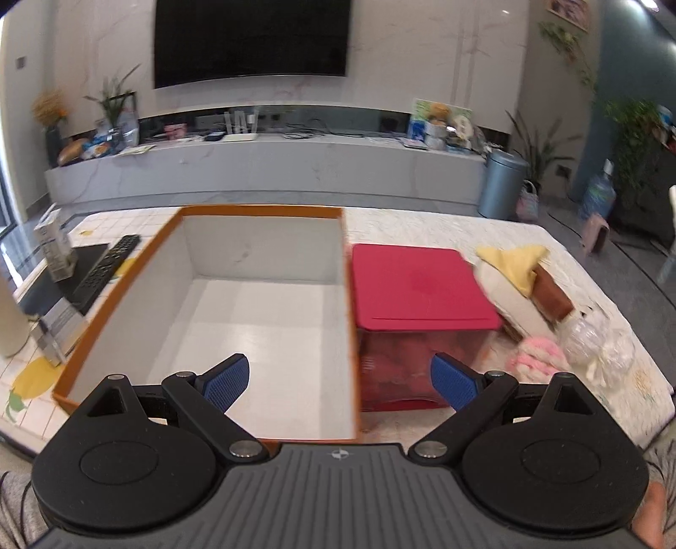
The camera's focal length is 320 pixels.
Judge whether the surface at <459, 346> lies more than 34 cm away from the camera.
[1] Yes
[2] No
[2] No
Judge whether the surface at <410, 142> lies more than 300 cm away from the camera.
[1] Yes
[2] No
[2] No
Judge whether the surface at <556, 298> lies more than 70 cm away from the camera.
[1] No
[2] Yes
[1] No
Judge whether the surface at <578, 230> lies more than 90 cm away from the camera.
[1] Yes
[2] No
[1] Yes
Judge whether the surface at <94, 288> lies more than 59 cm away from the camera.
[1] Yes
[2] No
[2] No
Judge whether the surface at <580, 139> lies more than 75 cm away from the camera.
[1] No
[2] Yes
[2] Yes
